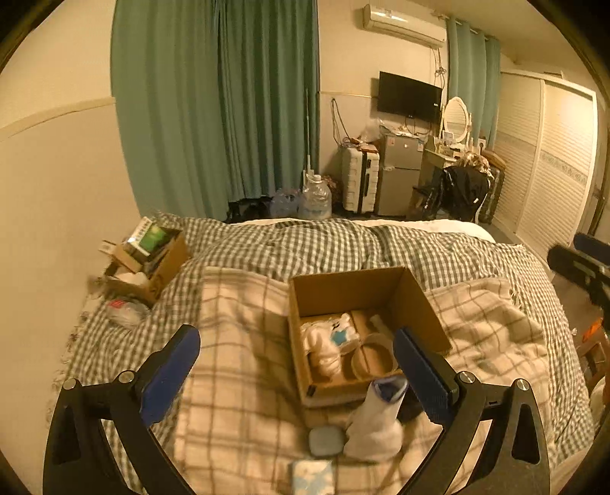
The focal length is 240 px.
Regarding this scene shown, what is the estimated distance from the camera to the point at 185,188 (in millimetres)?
1226

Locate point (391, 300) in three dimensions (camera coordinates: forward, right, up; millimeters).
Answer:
(443, 192, -81)

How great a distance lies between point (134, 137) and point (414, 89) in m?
2.380

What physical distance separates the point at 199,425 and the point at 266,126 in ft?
7.612

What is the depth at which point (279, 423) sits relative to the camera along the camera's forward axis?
0.271 m

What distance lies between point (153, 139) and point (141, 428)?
1214mm

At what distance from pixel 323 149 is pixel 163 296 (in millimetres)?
2140

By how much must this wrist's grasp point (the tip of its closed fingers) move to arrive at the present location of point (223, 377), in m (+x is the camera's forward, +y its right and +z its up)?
(0.163, -0.103, -0.131)

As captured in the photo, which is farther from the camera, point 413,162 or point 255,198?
point 255,198

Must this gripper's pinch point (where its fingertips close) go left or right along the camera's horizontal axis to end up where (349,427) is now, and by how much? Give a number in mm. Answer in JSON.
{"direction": "right", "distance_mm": 72}

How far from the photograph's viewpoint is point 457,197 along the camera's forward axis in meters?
1.236

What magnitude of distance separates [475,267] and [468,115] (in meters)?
2.496

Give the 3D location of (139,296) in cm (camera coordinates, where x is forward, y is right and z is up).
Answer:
(45.7, -36.6, -8.5)

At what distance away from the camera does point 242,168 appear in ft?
7.344

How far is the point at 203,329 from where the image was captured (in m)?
0.361

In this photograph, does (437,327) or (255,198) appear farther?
(255,198)

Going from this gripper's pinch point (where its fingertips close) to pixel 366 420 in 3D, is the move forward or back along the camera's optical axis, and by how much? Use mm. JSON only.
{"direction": "forward", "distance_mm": 93}

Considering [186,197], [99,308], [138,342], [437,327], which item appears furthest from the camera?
[186,197]

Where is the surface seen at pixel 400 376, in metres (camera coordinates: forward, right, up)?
(0.240, 0.127, -0.141)

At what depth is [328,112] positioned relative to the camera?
75.24 inches

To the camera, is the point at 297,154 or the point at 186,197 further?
the point at 297,154

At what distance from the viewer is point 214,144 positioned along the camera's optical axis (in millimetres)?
1737

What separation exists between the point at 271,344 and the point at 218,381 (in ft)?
0.362

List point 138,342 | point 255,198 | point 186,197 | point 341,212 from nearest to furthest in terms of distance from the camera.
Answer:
1. point 138,342
2. point 186,197
3. point 341,212
4. point 255,198

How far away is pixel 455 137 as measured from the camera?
6.104 ft

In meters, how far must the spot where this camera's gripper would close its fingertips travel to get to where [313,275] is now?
0.240

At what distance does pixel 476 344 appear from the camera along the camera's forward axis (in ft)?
1.087
